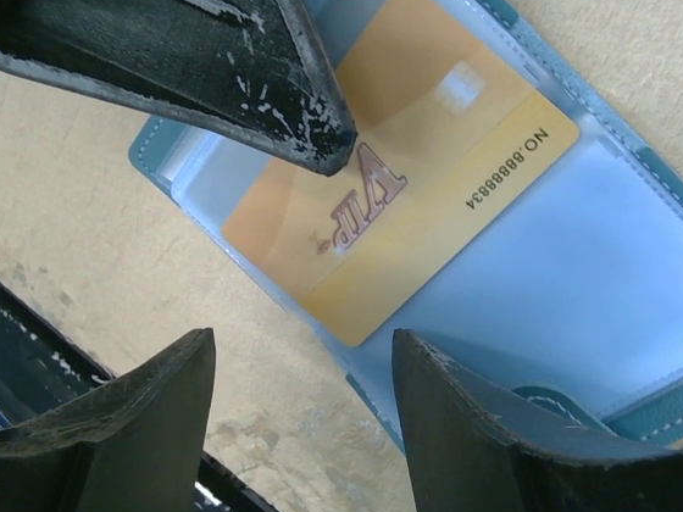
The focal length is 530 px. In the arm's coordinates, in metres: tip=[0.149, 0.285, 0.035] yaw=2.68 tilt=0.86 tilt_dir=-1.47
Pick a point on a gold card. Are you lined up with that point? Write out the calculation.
Gold card: at (349, 235)
Where the gripper would land if lowered vertically: (327, 333)
Error right in the image ~ 0.009 m
Error up in the image ~ 0.030 m
Image right, in the arm's axes = (cos(yaw), sin(yaw)) = (cos(2.68), sin(2.68)) = (-0.895, 0.445)
Image up, in the arm's axes = (-sin(yaw), cos(yaw)) = (-0.445, -0.895)
Move = error right * image right + error up * image up = 0.009 * (-0.895, 0.445) + 0.030 * (-0.445, -0.895) = (-0.021, -0.023) m
Goal = tip + move = (0.149, 0.285) + (-0.021, -0.023) = (0.128, 0.262) m
Distance to move = sqrt((-0.021)**2 + (-0.023)**2) = 0.031 m
Lined up (within 0.02 m)? 0.031 >= 0.02, so no
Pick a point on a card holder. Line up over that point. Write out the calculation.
Card holder: at (604, 302)
Where the gripper would land if lowered vertically: (327, 333)
Error right in the image ~ 0.072 m
Error up in the image ~ 0.016 m
Image right, in the arm's axes = (cos(yaw), sin(yaw)) = (cos(2.68), sin(2.68)) = (-0.895, 0.445)
Image up, in the arm's axes = (-sin(yaw), cos(yaw)) = (-0.445, -0.895)
Move = error right * image right + error up * image up = 0.072 * (-0.895, 0.445) + 0.016 * (-0.445, -0.895) = (-0.072, 0.018) m
Goal = tip + move = (0.149, 0.285) + (-0.072, 0.018) = (0.077, 0.303) m
Distance to move = sqrt((-0.072)**2 + 0.018**2) = 0.074 m
Lined up before moving (within 0.02 m)? 0.074 >= 0.02, so no
